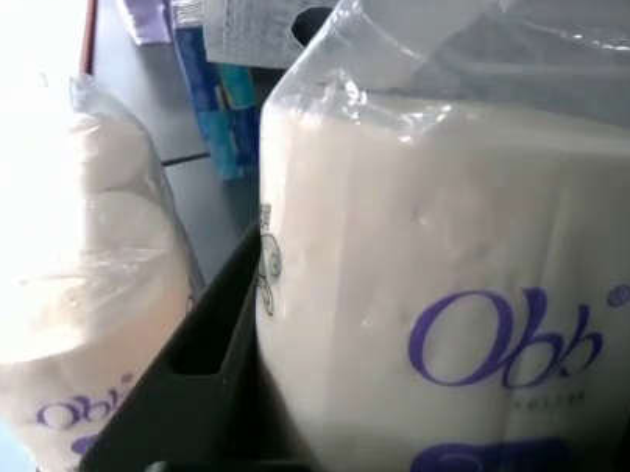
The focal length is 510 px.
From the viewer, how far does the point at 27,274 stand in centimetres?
16.9

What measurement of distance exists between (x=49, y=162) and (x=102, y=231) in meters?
0.050

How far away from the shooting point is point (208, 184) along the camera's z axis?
502mm

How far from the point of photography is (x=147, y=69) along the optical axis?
0.734m

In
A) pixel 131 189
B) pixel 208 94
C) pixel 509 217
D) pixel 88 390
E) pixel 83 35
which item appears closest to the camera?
pixel 509 217

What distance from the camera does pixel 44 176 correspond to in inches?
8.20

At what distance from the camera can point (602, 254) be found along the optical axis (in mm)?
65

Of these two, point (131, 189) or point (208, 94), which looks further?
point (208, 94)

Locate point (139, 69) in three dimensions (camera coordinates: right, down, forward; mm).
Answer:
(-235, -227, 734)

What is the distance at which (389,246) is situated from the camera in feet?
0.219

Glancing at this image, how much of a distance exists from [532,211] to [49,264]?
156mm

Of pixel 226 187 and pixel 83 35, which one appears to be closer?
pixel 226 187

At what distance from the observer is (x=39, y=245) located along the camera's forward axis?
17.8cm

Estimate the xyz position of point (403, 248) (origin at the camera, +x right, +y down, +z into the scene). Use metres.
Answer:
(0.012, 0.002, 0.067)

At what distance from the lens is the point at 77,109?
24.8 cm

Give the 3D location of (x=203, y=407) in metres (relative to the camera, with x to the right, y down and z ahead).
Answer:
(-0.016, 0.025, 0.077)

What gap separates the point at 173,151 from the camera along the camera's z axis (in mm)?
557

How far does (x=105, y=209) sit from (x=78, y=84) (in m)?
0.095

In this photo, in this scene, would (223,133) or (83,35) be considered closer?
(223,133)

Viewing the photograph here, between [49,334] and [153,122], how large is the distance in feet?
1.594

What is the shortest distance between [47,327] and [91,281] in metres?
0.018

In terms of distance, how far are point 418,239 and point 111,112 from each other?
223 millimetres

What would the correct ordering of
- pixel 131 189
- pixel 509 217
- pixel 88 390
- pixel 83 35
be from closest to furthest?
1. pixel 509 217
2. pixel 88 390
3. pixel 131 189
4. pixel 83 35
